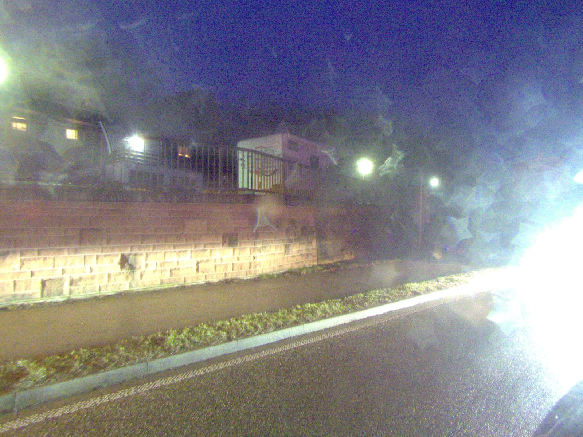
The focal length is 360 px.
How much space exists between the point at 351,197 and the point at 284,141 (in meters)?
3.37

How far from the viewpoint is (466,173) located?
56665 millimetres

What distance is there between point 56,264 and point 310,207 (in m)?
6.56

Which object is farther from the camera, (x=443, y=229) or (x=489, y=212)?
(x=489, y=212)

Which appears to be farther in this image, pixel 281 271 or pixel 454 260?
pixel 454 260

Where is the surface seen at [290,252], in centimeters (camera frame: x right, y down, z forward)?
(-3, 84, 930)

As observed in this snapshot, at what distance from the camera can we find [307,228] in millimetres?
10108

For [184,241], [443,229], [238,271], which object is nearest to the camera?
[184,241]

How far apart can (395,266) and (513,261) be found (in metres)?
4.15

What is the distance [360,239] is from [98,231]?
981 centimetres

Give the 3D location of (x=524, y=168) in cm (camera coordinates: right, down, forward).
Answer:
(1592, -333, 2492)

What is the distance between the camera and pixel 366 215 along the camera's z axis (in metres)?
14.6

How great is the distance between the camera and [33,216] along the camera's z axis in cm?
540

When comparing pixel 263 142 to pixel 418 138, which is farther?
pixel 418 138

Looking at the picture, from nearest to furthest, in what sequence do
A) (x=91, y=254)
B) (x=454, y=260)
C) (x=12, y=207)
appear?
(x=12, y=207), (x=91, y=254), (x=454, y=260)

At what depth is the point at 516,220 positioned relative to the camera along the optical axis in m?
57.6

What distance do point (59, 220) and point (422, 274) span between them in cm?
751

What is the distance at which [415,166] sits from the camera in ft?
122

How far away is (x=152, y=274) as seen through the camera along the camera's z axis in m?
6.52

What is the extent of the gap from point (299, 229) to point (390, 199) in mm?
10356

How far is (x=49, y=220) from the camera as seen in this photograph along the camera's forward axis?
555 cm

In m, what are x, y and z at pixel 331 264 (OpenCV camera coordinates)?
(1.15, 1.26, 10.36)

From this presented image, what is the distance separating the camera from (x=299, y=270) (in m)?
9.01
